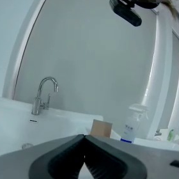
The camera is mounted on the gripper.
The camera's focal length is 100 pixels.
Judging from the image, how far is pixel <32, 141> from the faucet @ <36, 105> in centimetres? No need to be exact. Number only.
22
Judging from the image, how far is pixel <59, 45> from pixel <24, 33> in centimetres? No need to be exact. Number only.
32
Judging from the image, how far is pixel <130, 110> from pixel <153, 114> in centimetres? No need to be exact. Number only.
108
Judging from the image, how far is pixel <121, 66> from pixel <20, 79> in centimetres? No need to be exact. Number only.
103
